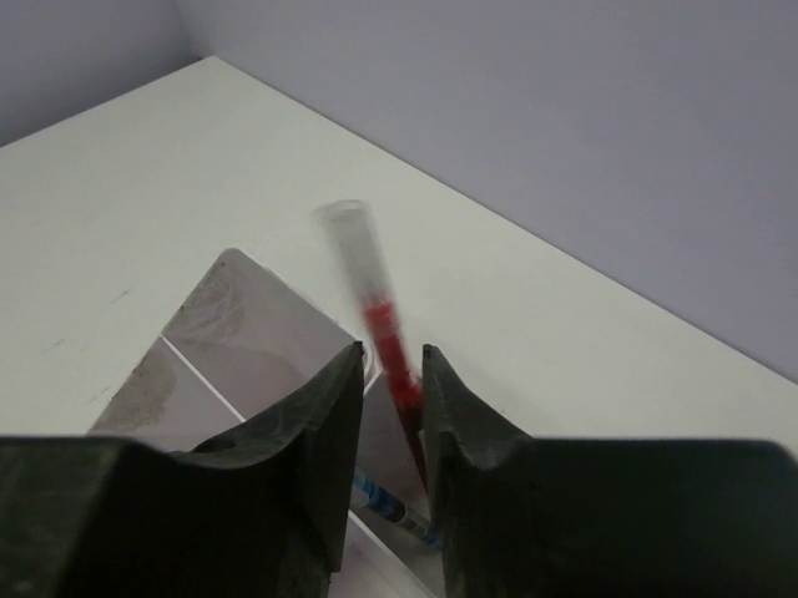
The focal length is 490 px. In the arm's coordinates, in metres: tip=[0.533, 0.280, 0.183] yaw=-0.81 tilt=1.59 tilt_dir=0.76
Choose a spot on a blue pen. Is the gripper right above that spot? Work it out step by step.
Blue pen: at (393, 508)
Where the gripper would land: (410, 519)
Gap right in the picture ≈ -0.003 m
Gap up in the picture ≈ -0.022 m, ignoring height (the point only appears above the landing spot because of the viewpoint)
Picture right, in the arm's axes = (cos(yaw), sin(yaw)) = (cos(-0.81), sin(-0.81)) = (0.689, -0.724)
Picture up, in the arm's axes = (-sin(yaw), cos(yaw)) = (0.724, 0.689)
Move = gap right × picture right + gap up × picture up = -0.003 × (0.689, -0.724) + (-0.022) × (0.724, 0.689) = (-0.018, -0.013) m
Target = tip + move = (0.533, 0.280) + (-0.018, -0.013) = (0.515, 0.267) m
Distance to move = √((-0.018)² + (-0.013)²) = 0.022 m
Lined up (within 0.02 m)? 0.022 ≥ 0.02, so no
